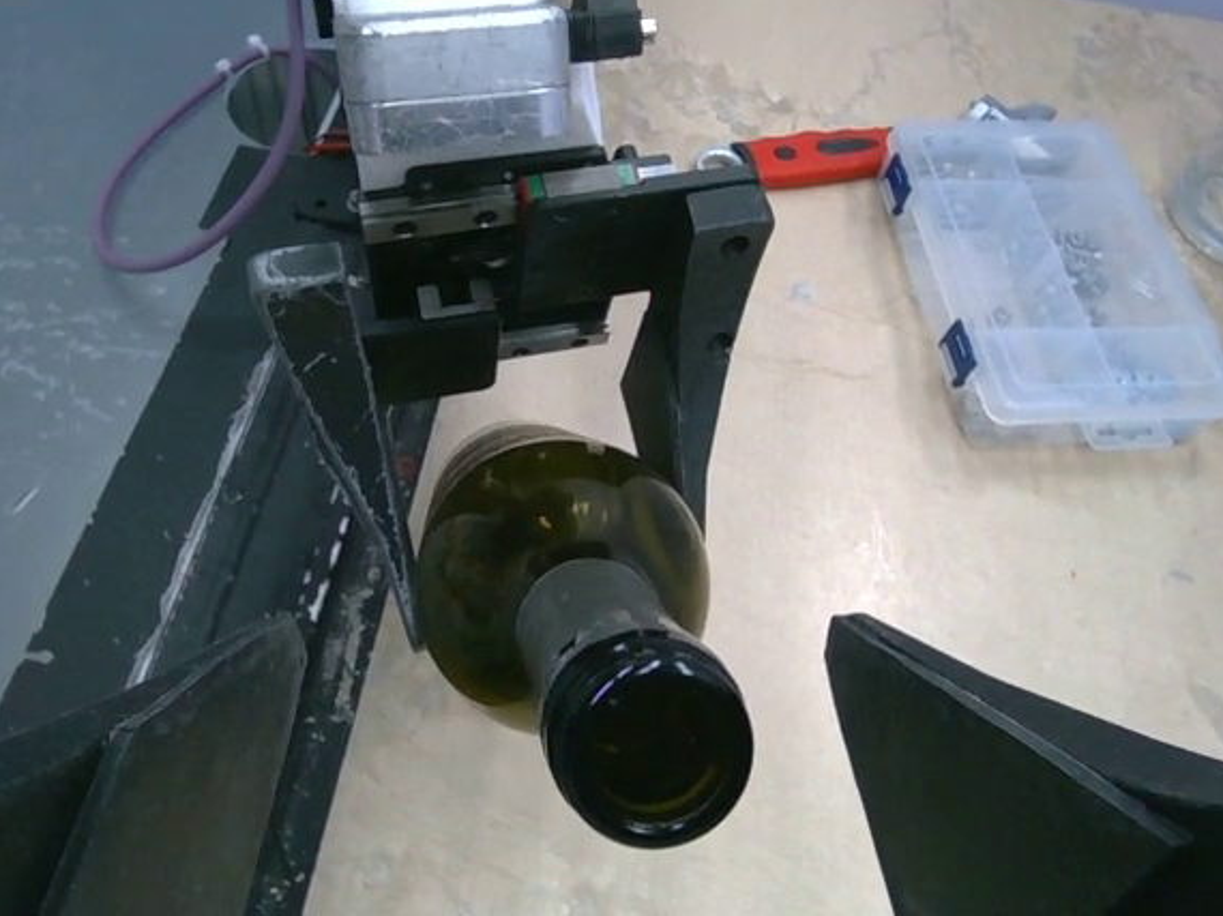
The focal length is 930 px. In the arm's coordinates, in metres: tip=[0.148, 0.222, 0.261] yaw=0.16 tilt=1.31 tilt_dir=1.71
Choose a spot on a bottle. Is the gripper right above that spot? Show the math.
Bottle: at (558, 578)
Where the gripper would land: (563, 641)
Gap right in the image ~ 0.001 m
Gap up in the image ~ 0.022 m
Image right, in the arm's axes = (cos(yaw), sin(yaw)) = (cos(0.16), sin(0.16)) = (0.987, 0.159)
Image up, in the arm's axes = (-sin(yaw), cos(yaw)) = (-0.159, 0.987)
Move = gap right * image right + gap up * image up = 0.001 * (0.987, 0.159) + 0.022 * (-0.159, 0.987) = (-0.003, 0.022) m
Goal = tip + move = (0.148, 0.222) + (-0.003, 0.022) = (0.145, 0.244) m
Distance to move = sqrt((-0.003)**2 + 0.022**2) = 0.022 m
Lined up (within 0.02 m)? 0.022 >= 0.02, so no
